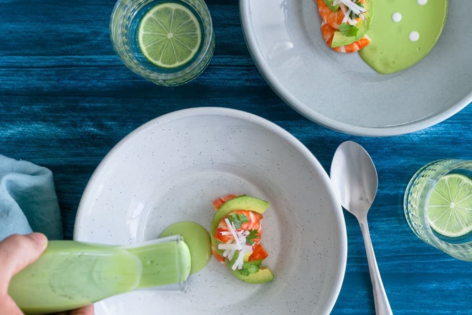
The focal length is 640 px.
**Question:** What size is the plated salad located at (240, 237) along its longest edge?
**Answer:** 73 mm.

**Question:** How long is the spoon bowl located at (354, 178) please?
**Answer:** 62 mm.

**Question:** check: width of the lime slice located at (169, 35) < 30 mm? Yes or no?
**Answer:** No.

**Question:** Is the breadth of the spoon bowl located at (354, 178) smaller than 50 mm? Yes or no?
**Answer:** Yes.

